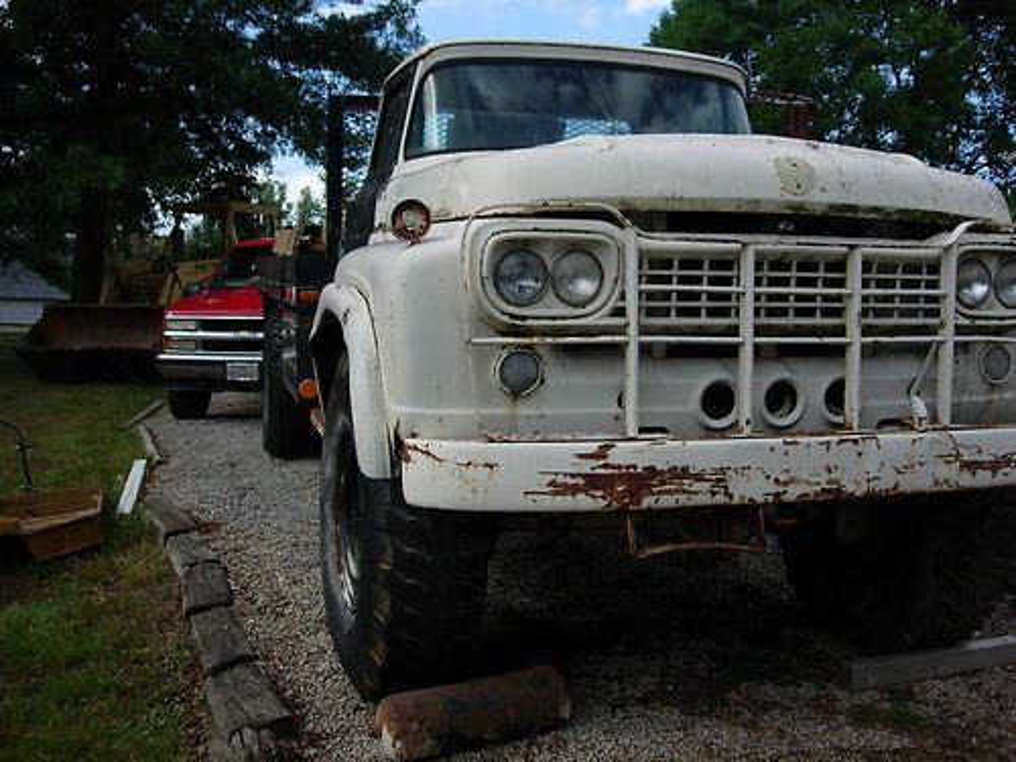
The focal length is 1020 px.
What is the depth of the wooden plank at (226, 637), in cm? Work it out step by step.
Opposite edges: (209, 610), (231, 666)
Physical size ~ 21.8 cm
Apparent size = sqrt((231 - 209)**2 + (666 - 610)**2) = 60 px
Distance from the camera = focal length * physical size / apparent size = 1020 * 21.8 / 60 = 370.6 cm
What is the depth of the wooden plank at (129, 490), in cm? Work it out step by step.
Opposite edges: (143, 458), (123, 515)
Physical size ~ 37.8 cm
Apparent size = sqrt((143 - 123)**2 + (515 - 458)**2) = 60 px
Distance from the camera = focal length * physical size / apparent size = 1020 * 37.8 / 60 = 642.6 cm
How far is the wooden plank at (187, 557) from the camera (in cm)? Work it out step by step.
Opposite edges: (174, 570), (212, 550)
Physical size ~ 20.9 cm
Apparent size = sqrt((212 - 174)**2 + (570 - 550)**2) = 43 px
Distance from the camera = focal length * physical size / apparent size = 1020 * 20.9 / 43 = 495.8 cm
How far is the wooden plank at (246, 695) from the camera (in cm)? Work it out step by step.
Opposite edges: (212, 720), (274, 692)
Physical size ~ 21.7 cm
Apparent size = sqrt((274 - 212)**2 + (720 - 692)**2) = 68 px
Distance from the camera = focal length * physical size / apparent size = 1020 * 21.7 / 68 = 325.5 cm
